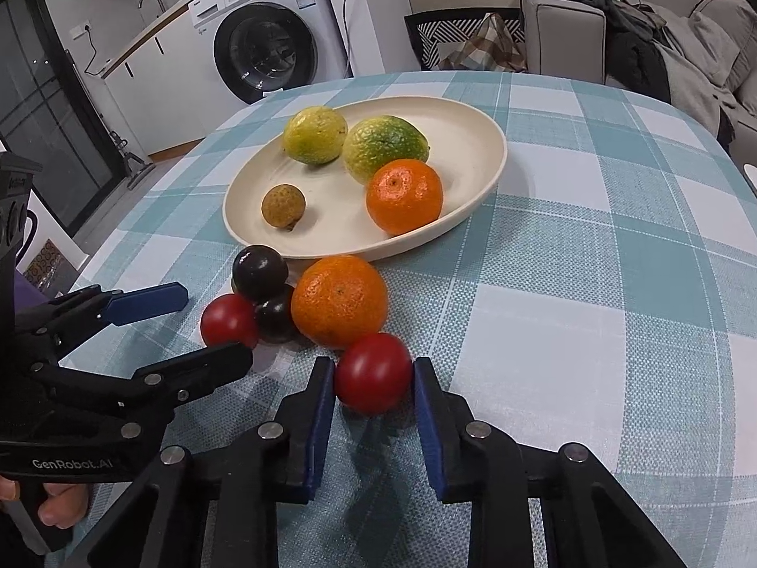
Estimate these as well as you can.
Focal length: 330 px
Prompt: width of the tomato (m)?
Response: Looks like 0.031 meters.

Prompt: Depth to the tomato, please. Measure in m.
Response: It's about 0.110 meters away.

